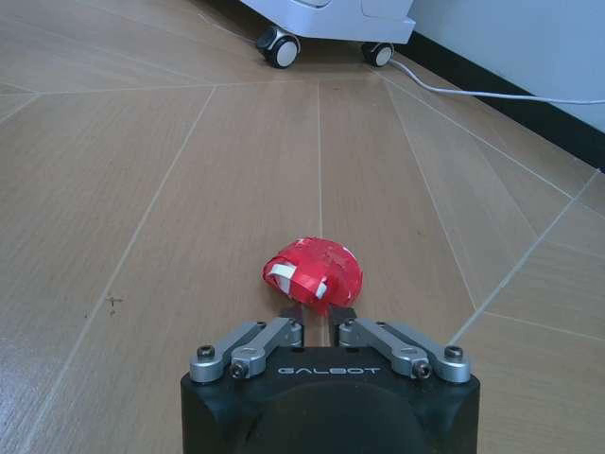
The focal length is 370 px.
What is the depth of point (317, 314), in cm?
25.7
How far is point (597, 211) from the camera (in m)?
0.57
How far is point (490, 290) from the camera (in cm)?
34.0
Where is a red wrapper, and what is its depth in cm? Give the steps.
Location: (315, 270)
Opposite edges: (280, 251), (357, 294)
Span in pixels = √((357 - 280)² + (294 - 251)²) = 88 px
True span ≈ 6.1 cm
Depth = focal length · true span / span in pixels = 370 · 6.1 / 88 = 25.6 cm
